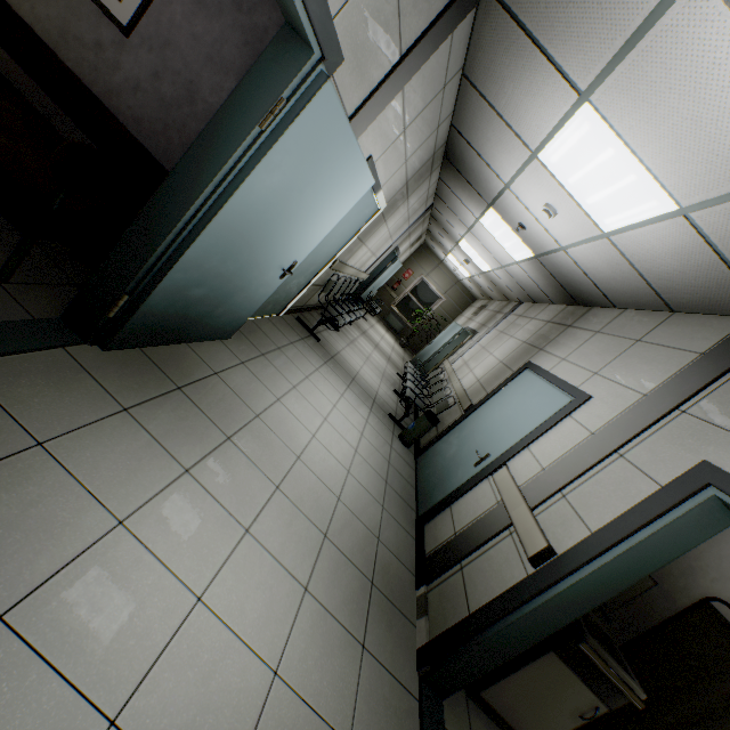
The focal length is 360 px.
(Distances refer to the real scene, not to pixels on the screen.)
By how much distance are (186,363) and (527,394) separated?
372 centimetres

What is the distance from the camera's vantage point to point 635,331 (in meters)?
3.73

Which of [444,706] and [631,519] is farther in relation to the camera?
[444,706]

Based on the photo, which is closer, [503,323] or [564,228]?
[564,228]

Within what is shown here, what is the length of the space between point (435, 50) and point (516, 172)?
179 centimetres

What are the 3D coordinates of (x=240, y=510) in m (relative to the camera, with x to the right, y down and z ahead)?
(-0.76, 0.89, 2.23)

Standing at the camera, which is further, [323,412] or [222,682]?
[323,412]

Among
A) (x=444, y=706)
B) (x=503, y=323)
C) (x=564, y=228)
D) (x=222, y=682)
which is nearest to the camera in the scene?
(x=222, y=682)

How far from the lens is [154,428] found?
2.18 meters

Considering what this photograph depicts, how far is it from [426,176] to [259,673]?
5940mm

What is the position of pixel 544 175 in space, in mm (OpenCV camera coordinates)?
(1715, -1813, 3484)

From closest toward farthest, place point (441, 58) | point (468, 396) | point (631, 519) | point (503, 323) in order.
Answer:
point (631, 519) → point (441, 58) → point (468, 396) → point (503, 323)

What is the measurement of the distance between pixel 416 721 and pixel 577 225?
424 cm

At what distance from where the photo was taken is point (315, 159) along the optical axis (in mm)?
2270

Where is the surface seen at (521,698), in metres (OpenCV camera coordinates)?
(1.08, 2.30, 2.52)

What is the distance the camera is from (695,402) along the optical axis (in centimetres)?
247

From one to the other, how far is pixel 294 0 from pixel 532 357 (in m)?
4.86

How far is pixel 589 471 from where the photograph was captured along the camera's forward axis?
106 inches

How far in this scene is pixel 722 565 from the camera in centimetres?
275

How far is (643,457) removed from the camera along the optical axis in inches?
95.4

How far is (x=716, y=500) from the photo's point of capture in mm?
1910

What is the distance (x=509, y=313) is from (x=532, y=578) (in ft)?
22.6

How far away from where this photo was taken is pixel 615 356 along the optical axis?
365 cm
